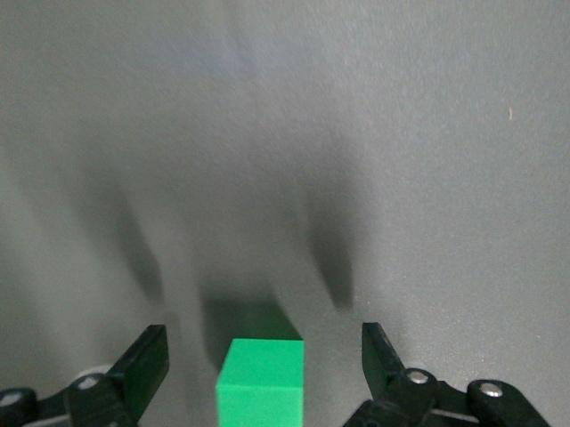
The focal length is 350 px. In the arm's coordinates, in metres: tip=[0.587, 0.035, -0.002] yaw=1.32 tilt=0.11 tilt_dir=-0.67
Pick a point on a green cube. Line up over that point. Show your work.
Green cube: pixel (260, 382)
Where the gripper would land: (266, 347)
Error right in the picture ~ 0.001 m
Error up in the picture ~ 0.000 m
Picture right, in the arm's axes = (cos(yaw), sin(yaw)) = (cos(1.32), sin(1.32)) = (0.248, 0.969)
Picture up, in the arm's axes = (-sin(yaw), cos(yaw)) = (-0.969, 0.248)
Move = error right * picture right + error up * picture up = 0.001 * (0.248, 0.969) + 0.000 * (-0.969, 0.248) = (0.000, 0.001) m
New position = tip + move = (0.587, 0.035) + (0.000, 0.001) = (0.587, 0.036) m
Distance to move = sqrt(0.000**2 + 0.001**2) = 0.001 m
Lined up to begin with (within 0.02 m)? 0.001 < 0.02, so yes
